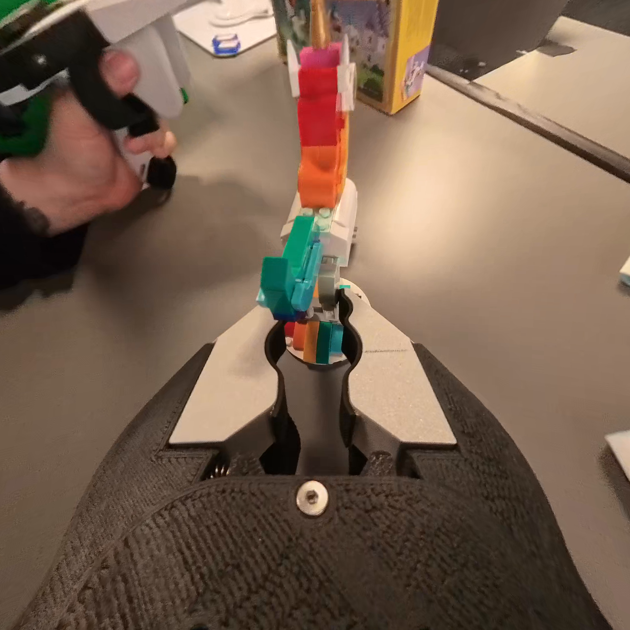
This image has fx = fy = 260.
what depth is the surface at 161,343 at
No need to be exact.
19cm
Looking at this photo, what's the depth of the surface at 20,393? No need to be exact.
18cm
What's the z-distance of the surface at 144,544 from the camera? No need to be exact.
4cm
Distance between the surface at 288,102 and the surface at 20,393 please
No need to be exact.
36cm
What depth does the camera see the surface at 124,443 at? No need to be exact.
6cm
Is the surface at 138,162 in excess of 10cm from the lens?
yes
